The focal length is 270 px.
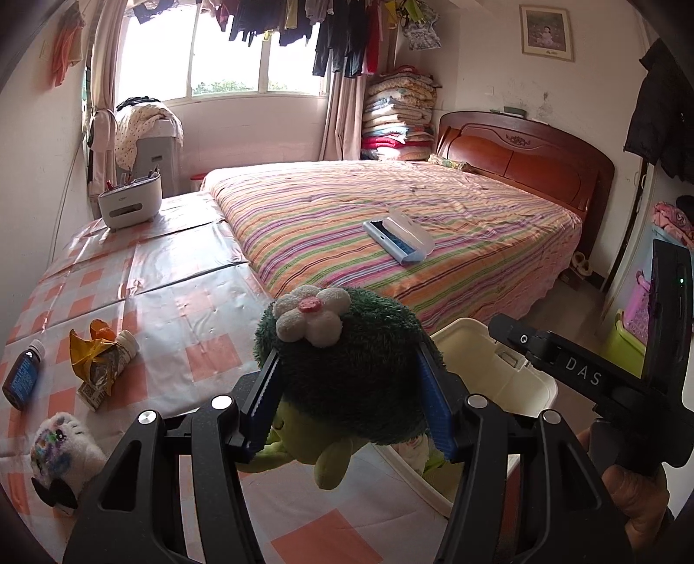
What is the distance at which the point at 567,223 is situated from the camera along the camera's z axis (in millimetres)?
1064

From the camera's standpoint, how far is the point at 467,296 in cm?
50.5

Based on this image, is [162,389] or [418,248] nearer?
[162,389]

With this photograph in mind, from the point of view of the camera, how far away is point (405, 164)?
5.700ft

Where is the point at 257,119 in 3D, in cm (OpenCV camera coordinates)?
(-91.2, -166.9, 219.5)

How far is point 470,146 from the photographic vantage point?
1.981 m

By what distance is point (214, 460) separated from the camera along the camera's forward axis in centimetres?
4.8

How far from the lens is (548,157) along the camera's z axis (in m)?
1.445

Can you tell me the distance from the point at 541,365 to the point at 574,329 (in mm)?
1434

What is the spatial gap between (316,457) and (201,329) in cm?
24.5

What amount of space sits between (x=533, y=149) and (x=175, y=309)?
2.376 m

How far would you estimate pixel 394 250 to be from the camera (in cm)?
45.4

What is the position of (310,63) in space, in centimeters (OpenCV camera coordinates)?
(-41.0, -238.9, 212.1)

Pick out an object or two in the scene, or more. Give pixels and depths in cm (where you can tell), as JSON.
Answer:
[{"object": "yellow wrapper", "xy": [95, 360]}, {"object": "dark green plush toy", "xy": [342, 372], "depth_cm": 10.5}, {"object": "cream bin", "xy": [477, 347], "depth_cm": 32.7}, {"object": "white caddy", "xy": [128, 203], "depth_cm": 52.3}, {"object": "striped cover", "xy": [433, 226]}, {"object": "small white plush", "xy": [65, 455]}]

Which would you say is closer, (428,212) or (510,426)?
(510,426)

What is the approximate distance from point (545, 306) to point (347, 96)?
2.648 metres

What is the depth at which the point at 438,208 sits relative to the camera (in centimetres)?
78.5

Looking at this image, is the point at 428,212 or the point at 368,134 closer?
the point at 428,212
